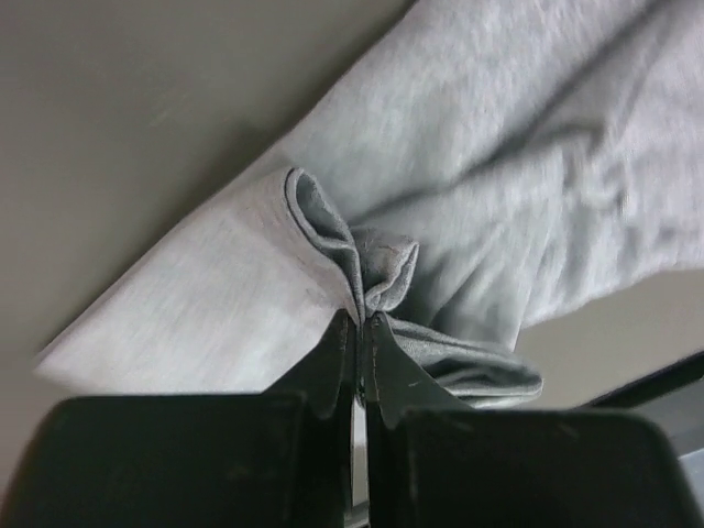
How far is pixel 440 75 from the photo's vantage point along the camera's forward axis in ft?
0.423

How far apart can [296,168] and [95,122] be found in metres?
0.065

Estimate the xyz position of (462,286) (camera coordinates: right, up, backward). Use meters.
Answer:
(0.044, -0.009, -0.179)

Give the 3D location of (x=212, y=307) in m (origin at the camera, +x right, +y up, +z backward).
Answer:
(-0.061, -0.018, -0.182)

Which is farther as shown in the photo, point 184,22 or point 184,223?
point 184,223

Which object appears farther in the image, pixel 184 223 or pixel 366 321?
pixel 184 223

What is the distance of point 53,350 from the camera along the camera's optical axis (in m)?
0.204

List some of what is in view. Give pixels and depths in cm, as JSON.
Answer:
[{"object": "grey tee", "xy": [516, 132], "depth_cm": 14.5}]

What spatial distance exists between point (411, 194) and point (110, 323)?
0.142 m

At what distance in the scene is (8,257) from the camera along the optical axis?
0.546ft

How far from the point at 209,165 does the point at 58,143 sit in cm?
4.7

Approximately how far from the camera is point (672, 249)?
0.184 meters

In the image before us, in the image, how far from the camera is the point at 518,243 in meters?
0.170

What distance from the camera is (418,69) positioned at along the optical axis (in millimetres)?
127

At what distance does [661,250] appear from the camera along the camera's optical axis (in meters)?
0.183

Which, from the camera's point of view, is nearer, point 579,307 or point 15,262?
point 15,262

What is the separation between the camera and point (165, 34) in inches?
4.70

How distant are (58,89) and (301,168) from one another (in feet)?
0.247
